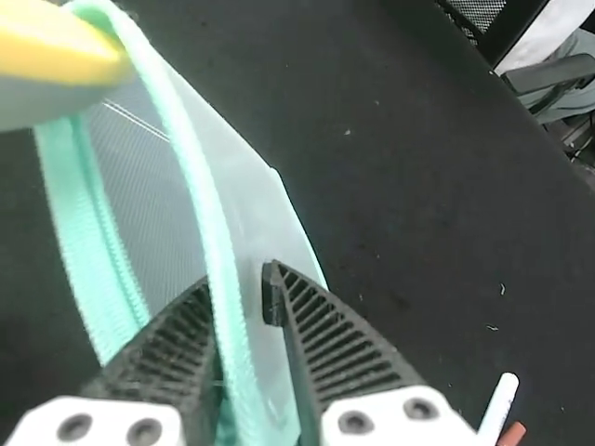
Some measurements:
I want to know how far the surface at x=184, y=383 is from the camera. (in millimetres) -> 84 millimetres
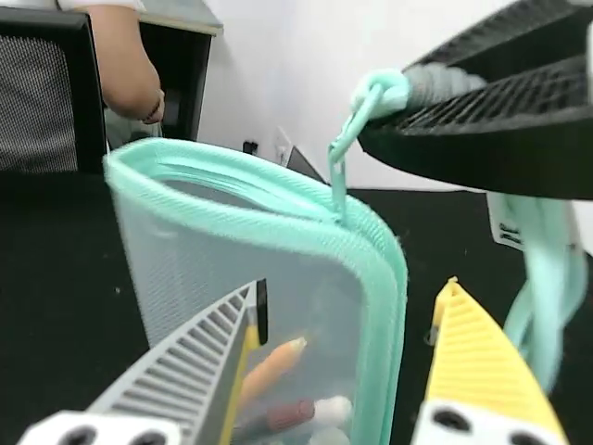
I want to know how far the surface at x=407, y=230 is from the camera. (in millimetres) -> 564 millimetres
